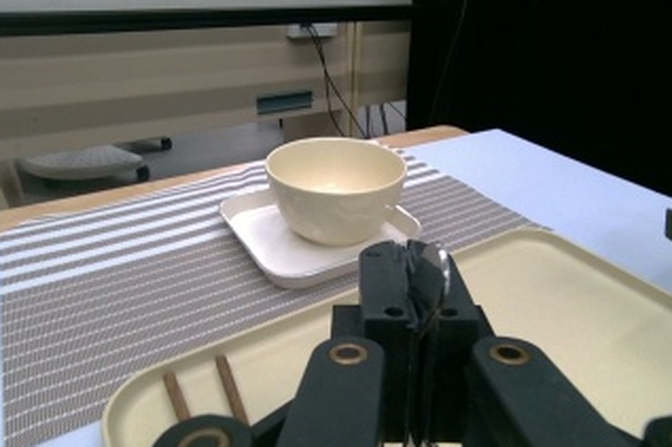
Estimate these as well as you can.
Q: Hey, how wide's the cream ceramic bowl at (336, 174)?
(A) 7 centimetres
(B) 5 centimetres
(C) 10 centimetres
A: C
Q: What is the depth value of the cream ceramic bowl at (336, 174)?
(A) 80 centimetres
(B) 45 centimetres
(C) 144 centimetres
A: B
